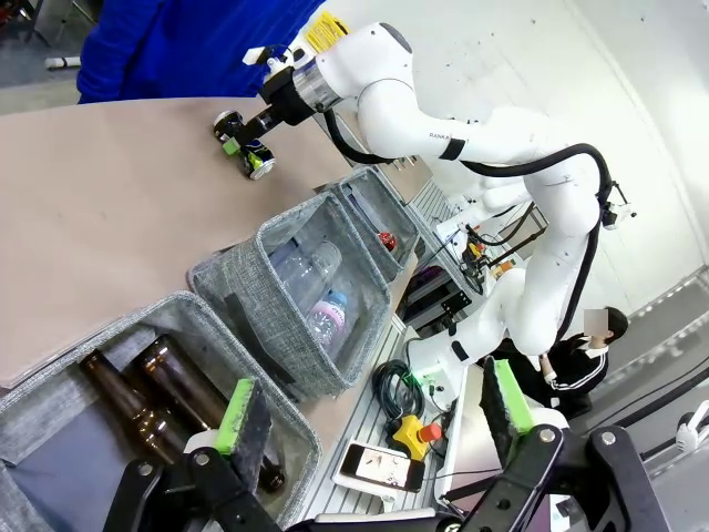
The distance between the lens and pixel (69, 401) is 27.3 centimeters.
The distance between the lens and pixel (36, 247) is 31.7 centimeters.
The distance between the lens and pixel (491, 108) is 275.7 centimeters.
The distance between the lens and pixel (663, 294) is 286.7 centimeters.
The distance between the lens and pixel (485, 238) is 251.1 centimeters.
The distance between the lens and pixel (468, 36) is 258.7 centimeters.
